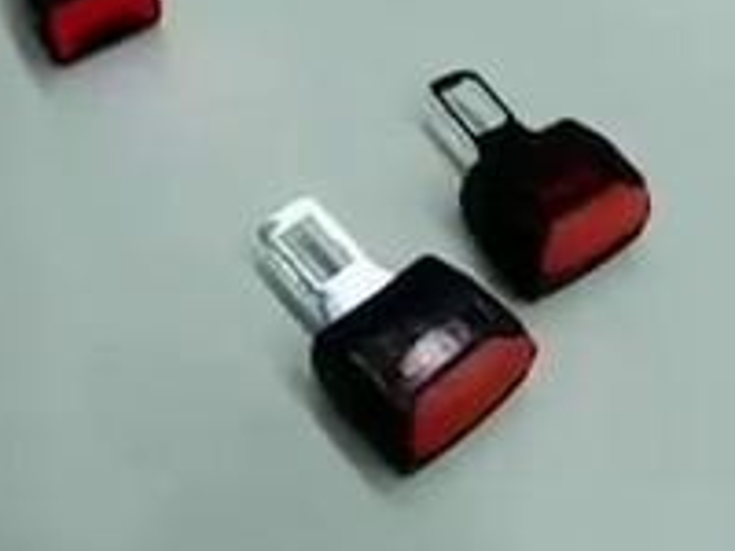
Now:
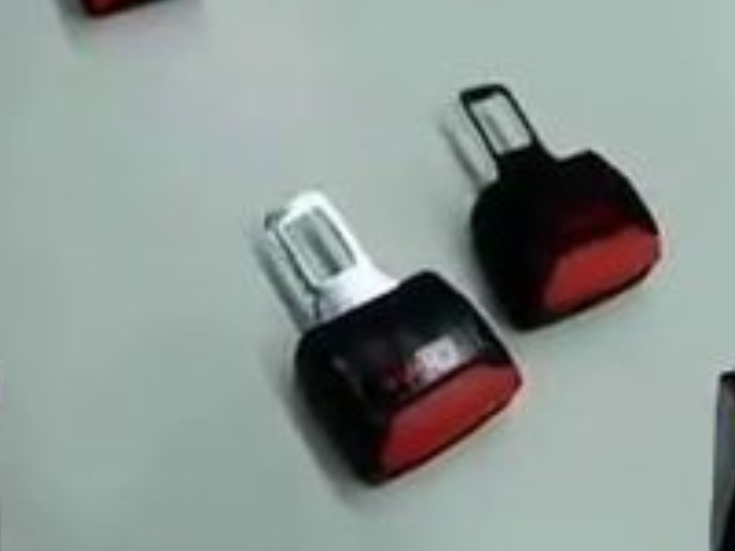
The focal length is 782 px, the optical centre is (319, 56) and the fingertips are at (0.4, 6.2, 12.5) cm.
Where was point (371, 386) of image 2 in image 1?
[390, 376]
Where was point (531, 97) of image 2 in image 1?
[500, 77]
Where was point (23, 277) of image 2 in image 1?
[28, 322]
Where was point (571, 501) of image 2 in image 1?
[603, 456]
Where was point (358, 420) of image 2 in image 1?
[383, 411]
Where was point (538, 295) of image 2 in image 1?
[538, 263]
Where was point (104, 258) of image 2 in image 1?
[106, 294]
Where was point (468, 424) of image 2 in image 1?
[492, 399]
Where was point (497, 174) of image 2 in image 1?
[479, 155]
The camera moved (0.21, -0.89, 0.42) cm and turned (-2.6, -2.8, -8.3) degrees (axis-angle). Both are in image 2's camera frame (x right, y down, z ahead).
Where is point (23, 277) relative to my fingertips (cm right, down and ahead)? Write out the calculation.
In image 1: (28, 322)
Lens distortion: too large to triangulate
Depth by eye ≈ 22.5 cm
Right of the camera ≈ -9.2 cm
Down from the camera ≈ 6.9 cm
From the fingertips = (right, down, depth) - fingertips = (-9.2, 6.9, 22.5) - (0.4, 6.2, 12.5) = (-9.6, 0.7, 10.0) cm
Would closing now pinch that exact spot? no
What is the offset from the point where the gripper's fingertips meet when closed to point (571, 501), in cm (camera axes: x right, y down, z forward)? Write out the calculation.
In image 1: (603, 456)
Lens distortion: too large to triangulate
Depth by eye ≈ 19.1 cm
Right of the camera ≈ 7.3 cm
Down from the camera ≈ 12.9 cm
From the fingertips = (right, down, depth) - fingertips = (7.3, 12.9, 19.1) - (0.4, 6.2, 12.5) = (6.9, 6.7, 6.6) cm
Would closing now pinch that exact spot? no
